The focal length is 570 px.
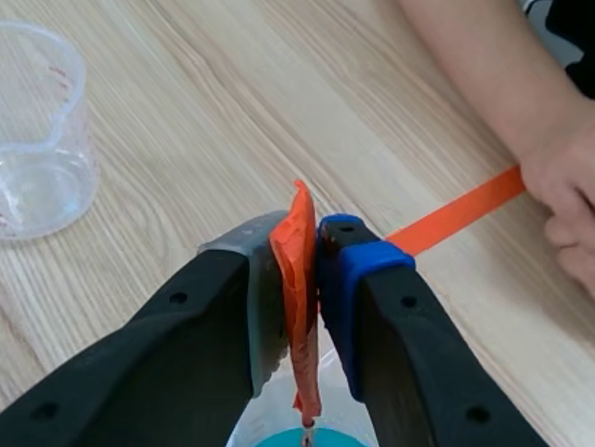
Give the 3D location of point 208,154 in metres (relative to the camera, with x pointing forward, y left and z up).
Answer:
(0.383, 0.058, 0.045)

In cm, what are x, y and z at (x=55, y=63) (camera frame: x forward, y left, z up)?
(32.0, 12.9, 8.6)

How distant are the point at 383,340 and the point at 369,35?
1.382ft

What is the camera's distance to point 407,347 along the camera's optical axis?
75 millimetres

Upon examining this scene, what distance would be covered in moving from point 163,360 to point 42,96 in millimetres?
306

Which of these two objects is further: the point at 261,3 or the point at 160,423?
the point at 261,3

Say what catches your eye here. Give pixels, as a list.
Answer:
- orange strip (306, 363)

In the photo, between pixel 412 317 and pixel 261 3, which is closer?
pixel 412 317

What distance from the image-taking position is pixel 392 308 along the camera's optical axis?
8.6 cm

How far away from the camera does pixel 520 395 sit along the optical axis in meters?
0.294

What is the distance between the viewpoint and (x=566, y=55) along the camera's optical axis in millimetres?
758

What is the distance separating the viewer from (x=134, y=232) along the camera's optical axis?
1.130 feet

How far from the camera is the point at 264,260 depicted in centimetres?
11.1

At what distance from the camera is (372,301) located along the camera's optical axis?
92mm

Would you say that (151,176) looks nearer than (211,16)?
Yes

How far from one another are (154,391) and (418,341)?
0.117 ft

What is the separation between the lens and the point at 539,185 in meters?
0.321

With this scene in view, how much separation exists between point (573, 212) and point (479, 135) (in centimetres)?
12.8
